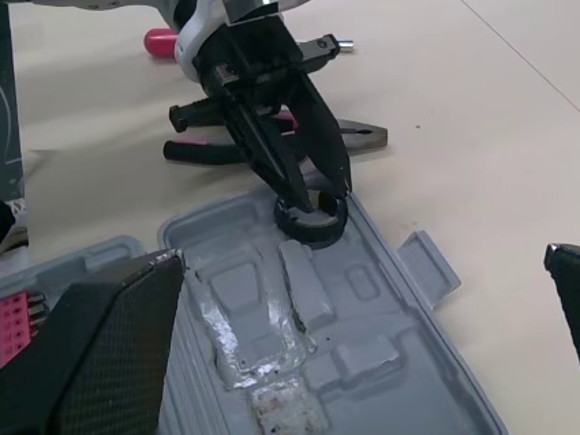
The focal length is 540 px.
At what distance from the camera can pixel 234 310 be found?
298 millimetres

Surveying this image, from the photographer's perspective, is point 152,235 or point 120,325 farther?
point 152,235

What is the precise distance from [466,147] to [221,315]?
20.2 cm

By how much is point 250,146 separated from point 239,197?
4.3 centimetres

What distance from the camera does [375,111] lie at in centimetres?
39.8

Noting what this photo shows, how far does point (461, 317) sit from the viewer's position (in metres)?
0.288

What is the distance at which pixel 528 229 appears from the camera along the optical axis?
320mm

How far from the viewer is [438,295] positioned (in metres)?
0.283

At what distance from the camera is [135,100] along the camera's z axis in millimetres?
428

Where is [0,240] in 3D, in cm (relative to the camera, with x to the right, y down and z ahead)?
(-59.6, 4.7, 113.0)

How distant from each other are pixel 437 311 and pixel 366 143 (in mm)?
131

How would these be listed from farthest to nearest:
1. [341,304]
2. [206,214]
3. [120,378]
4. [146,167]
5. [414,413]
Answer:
1. [146,167]
2. [206,214]
3. [341,304]
4. [414,413]
5. [120,378]

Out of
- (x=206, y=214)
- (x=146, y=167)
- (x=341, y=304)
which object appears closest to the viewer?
(x=341, y=304)

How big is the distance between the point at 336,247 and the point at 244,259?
2.14 inches

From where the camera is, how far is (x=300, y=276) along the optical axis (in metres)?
0.305

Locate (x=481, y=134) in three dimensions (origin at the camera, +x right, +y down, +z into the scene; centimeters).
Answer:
(13.6, -5.9, 37.5)

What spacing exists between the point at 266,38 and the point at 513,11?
0.931 feet

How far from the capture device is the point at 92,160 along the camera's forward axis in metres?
0.392

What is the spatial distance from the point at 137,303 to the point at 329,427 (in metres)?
0.199

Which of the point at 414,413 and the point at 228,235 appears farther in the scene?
the point at 228,235

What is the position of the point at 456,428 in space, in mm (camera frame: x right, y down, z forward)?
(78, 99, 247)

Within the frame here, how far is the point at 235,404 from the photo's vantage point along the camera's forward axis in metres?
0.265
